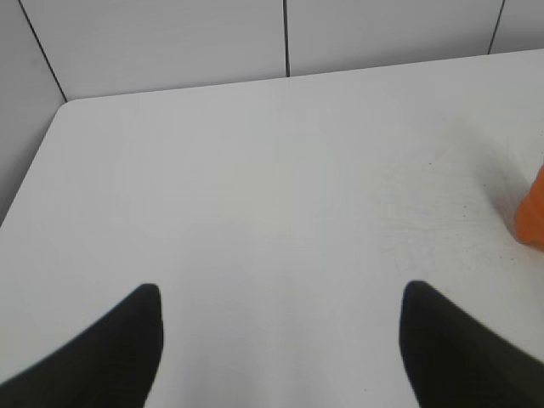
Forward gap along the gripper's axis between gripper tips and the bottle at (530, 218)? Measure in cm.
30.8

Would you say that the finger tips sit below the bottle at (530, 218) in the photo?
yes

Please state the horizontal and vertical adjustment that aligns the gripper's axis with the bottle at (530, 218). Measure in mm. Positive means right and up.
[269, -112]

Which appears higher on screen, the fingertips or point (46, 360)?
the fingertips

